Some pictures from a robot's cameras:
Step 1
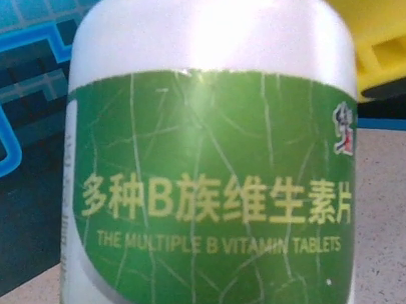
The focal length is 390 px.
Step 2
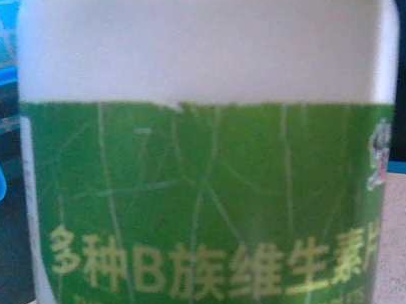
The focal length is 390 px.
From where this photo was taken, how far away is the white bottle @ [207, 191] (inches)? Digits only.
1.8
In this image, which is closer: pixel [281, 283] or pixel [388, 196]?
pixel [281, 283]
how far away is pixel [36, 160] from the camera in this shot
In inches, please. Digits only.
2.0
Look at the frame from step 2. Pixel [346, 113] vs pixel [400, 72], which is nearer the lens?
pixel [346, 113]
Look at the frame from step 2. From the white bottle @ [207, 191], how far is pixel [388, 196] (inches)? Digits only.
22.5
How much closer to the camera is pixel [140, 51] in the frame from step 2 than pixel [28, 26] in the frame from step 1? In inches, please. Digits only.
17.3
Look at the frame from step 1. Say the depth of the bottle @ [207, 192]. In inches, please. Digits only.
1.8
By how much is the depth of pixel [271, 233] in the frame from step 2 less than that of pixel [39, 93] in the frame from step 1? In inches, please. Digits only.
17.7
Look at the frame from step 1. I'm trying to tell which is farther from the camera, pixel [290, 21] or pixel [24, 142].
pixel [24, 142]
